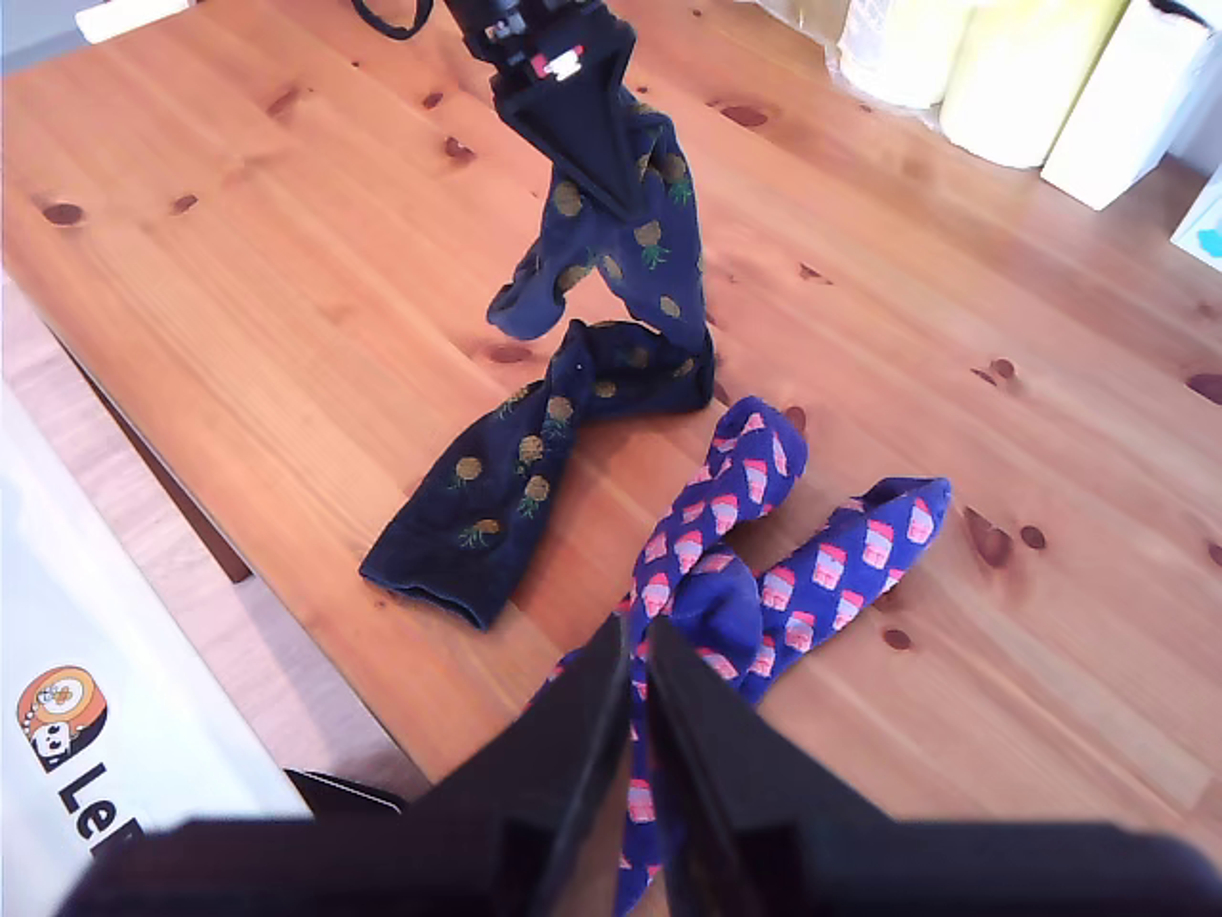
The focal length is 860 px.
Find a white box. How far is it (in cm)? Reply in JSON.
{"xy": [1121, 125], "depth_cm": 61.9}
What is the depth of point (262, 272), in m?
0.600
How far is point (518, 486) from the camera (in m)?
0.479
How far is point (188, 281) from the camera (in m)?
0.593
